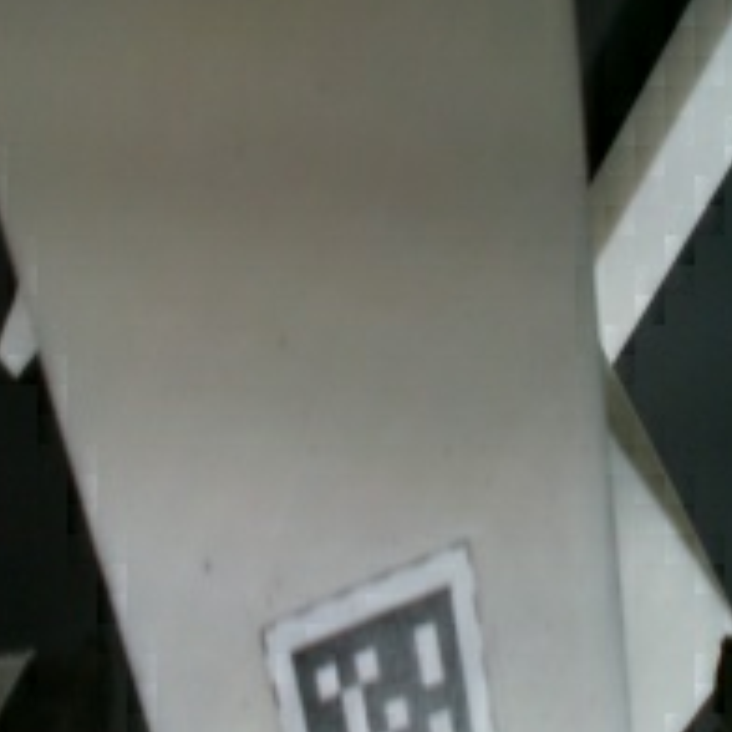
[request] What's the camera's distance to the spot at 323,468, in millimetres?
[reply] Its depth is about 67 millimetres.
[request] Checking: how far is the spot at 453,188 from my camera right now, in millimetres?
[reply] Depth: 60 millimetres.
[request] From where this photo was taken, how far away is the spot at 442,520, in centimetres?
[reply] Roughly 6.8 centimetres.
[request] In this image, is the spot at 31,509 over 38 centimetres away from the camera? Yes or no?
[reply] No
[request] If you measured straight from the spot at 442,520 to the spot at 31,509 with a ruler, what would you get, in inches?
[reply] approx 9.3 inches
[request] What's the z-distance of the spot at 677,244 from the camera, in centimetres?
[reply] Looks like 20.2 centimetres.
